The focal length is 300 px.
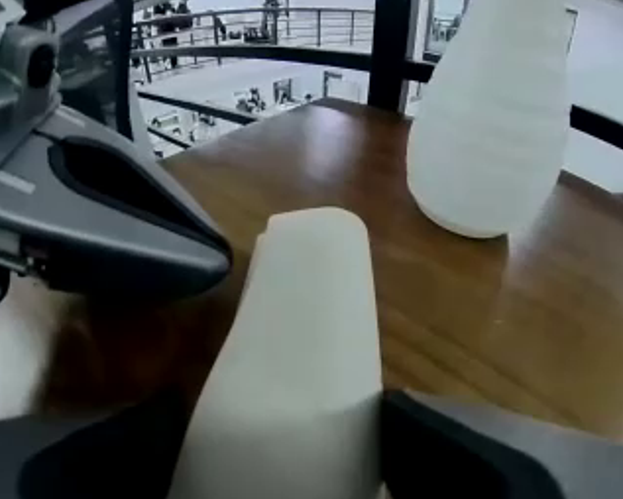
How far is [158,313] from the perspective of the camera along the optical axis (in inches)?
5.81

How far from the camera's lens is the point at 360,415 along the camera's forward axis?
8.2cm

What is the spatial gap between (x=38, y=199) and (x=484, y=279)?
0.710 feet

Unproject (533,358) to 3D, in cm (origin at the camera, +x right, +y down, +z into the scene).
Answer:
(11.2, 5.4, 12.8)

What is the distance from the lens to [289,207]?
21.8 cm

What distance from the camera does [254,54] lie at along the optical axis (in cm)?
59.7

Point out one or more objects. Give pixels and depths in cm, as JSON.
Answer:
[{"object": "case", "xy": [282, 405], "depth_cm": 8.5}]

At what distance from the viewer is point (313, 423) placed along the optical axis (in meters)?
0.080

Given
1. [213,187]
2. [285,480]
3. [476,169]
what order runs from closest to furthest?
[285,480]
[476,169]
[213,187]

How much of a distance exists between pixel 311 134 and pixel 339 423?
0.999 feet

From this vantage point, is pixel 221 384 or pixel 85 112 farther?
pixel 85 112

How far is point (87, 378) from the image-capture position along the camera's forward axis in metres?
0.116

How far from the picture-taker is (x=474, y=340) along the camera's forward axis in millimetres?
138

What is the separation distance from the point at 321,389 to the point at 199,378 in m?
0.066

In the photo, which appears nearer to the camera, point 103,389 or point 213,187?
point 103,389

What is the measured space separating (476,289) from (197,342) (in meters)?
0.155

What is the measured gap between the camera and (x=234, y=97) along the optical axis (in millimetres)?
3564

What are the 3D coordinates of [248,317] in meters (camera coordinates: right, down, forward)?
(-0.023, 0.025, 0.108)
